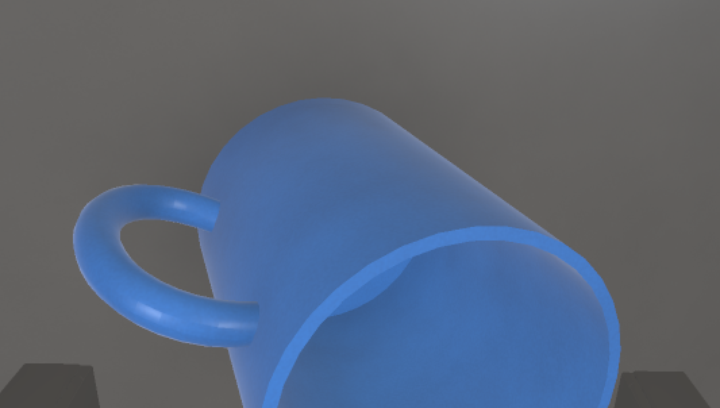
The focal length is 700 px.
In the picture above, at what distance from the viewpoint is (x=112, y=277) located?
143 mm

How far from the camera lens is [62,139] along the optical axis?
0.708 feet

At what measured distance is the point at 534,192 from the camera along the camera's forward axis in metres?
0.275

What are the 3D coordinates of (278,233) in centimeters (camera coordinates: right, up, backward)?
(-1.8, -0.7, -16.1)

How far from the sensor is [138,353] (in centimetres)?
24.8

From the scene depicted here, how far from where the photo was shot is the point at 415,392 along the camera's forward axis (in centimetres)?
21.4

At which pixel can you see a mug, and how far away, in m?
(407, 357), 0.229 m

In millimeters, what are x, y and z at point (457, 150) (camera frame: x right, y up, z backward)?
(36, 20, -258)

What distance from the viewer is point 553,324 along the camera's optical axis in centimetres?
18.1

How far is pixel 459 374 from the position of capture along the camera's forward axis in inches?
8.25

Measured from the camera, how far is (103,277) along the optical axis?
0.472 ft

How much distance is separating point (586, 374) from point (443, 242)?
63 millimetres

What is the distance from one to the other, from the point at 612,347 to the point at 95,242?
0.117 meters
